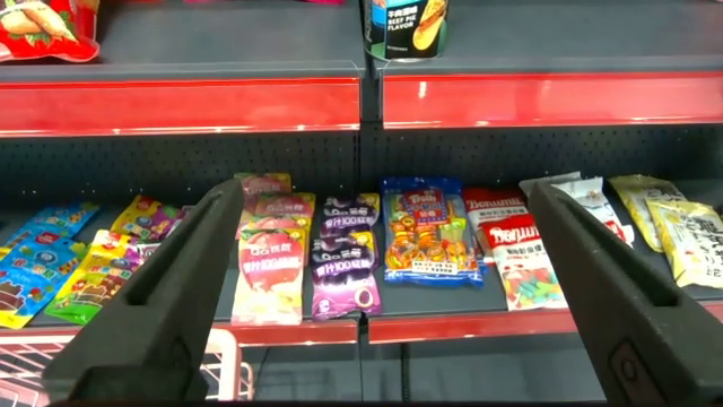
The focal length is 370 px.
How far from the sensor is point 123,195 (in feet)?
2.466

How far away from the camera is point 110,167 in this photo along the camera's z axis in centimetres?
70.1

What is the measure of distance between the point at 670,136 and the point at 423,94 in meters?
0.737

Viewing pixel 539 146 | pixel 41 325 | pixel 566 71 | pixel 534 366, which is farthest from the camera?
pixel 534 366

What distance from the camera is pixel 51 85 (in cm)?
27.4

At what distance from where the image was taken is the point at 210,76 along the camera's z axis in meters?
0.270

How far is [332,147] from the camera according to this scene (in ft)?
2.284

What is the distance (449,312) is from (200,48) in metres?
0.498

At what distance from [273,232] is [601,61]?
525 mm

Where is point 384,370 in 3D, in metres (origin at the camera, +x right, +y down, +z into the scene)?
(0.063, 0.397, 0.912)

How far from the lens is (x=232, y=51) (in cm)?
29.7

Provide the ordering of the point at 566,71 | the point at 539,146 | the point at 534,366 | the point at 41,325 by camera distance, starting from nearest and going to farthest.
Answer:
the point at 566,71
the point at 41,325
the point at 539,146
the point at 534,366

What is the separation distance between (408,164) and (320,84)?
18.91 inches

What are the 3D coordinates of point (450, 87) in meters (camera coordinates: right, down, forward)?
(0.068, -0.093, 0.275)

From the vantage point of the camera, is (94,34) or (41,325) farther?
(41,325)

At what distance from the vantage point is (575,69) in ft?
0.898

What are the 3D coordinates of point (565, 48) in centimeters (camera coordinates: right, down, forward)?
(17.1, -13.5, 30.1)

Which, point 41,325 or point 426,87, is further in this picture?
point 41,325

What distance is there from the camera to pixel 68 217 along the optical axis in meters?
0.703

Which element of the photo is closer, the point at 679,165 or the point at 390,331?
the point at 390,331

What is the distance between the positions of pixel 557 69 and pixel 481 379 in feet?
2.754

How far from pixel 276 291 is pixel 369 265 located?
16.2 cm

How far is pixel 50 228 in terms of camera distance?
68.6 cm
